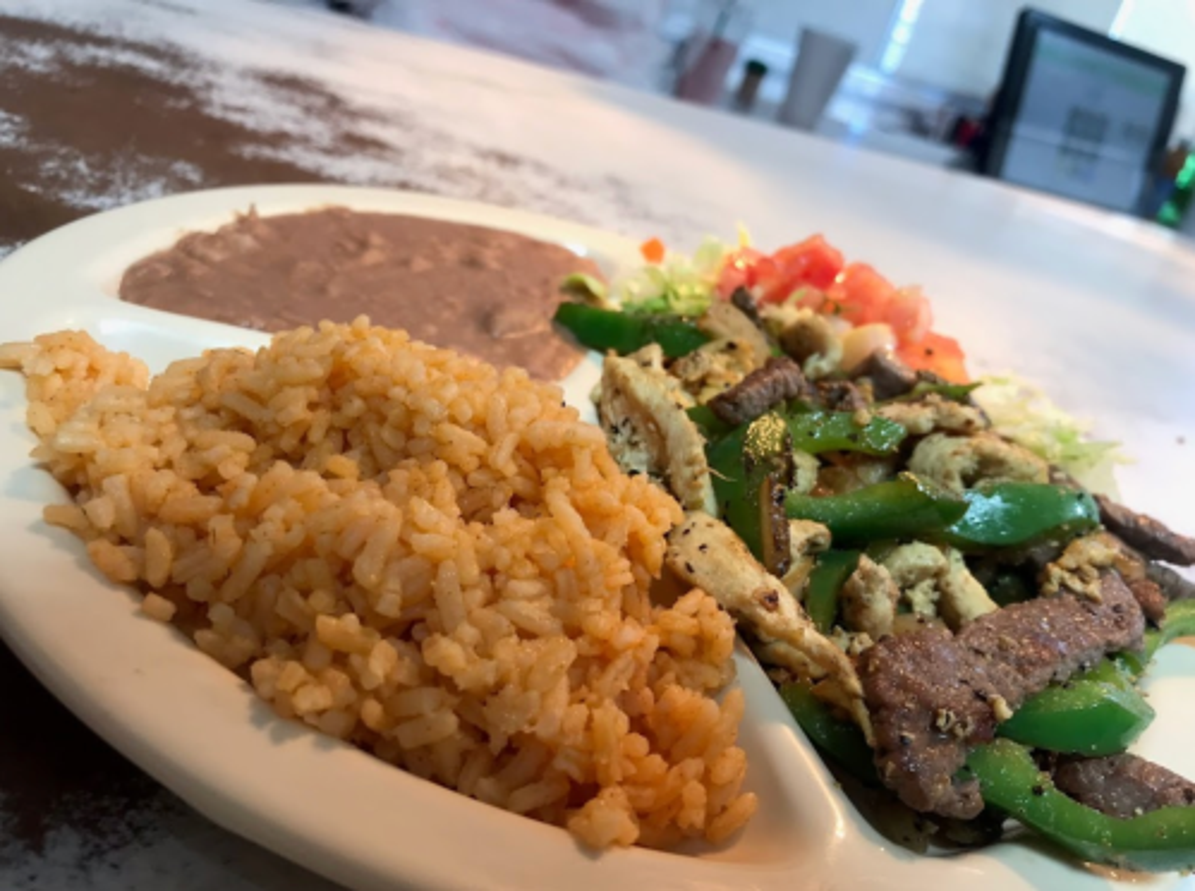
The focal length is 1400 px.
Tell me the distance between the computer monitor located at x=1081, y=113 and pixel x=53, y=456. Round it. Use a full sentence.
From the computer monitor located at x=1081, y=113 to pixel x=53, y=456 it is 2.08 m.
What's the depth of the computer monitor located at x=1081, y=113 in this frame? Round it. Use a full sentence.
The depth of the computer monitor located at x=1081, y=113 is 2.40 m.
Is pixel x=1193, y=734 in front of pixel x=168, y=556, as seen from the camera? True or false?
false
